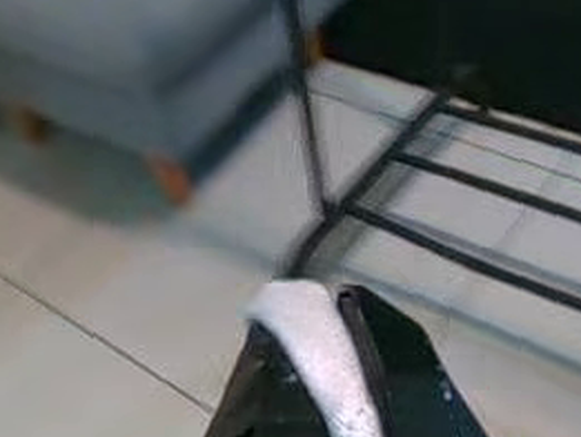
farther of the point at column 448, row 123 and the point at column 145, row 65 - The point at column 448, row 123
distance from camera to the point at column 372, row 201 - 112.5 cm
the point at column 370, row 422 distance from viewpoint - 7.4 cm
